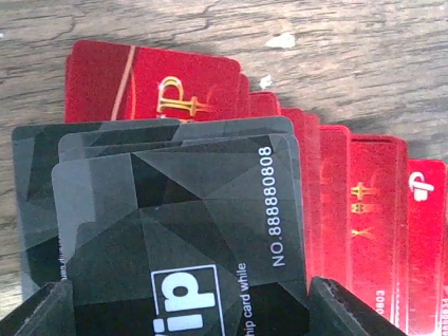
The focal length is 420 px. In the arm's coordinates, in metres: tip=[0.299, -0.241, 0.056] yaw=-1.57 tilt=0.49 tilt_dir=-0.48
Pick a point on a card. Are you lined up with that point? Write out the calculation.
Card: at (184, 275)
Going straight down, the gripper lands at: (192, 305)
Offset right in the image ≈ -0.002 m
Offset up in the image ≈ 0.008 m
Image right, in the arm's axes = (cos(yaw), sin(yaw)) = (cos(-1.57), sin(-1.57)) = (0.001, -1.000)
Image up, in the arm's axes = (-sin(yaw), cos(yaw)) = (1.000, 0.001)
Move = offset right × image right + offset up × image up = -0.002 × (0.001, -1.000) + 0.008 × (1.000, 0.001) = (0.008, 0.002) m
New position = tip + move = (0.299, -0.241) + (0.008, 0.002) = (0.307, -0.239) m
Length of the move = √(0.008² + 0.002²) = 0.008 m
Lined up (within 0.02 m)? 0.008 < 0.02, so yes
